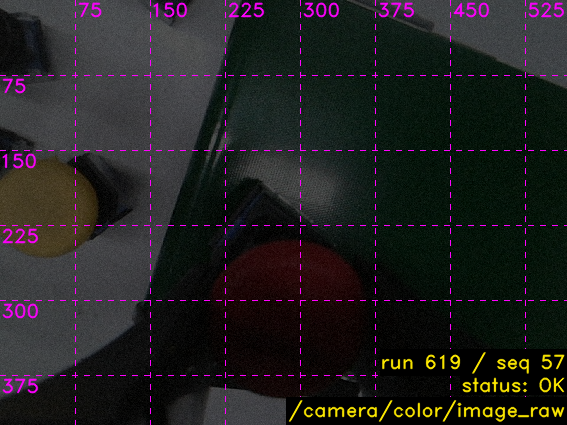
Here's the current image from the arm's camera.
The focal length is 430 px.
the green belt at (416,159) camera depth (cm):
19.0
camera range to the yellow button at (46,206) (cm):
16.9
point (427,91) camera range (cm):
18.8
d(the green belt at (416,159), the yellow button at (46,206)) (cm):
15.3
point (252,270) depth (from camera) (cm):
10.2
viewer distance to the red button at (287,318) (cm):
10.1
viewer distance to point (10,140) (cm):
21.4
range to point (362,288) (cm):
11.1
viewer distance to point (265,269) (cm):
10.2
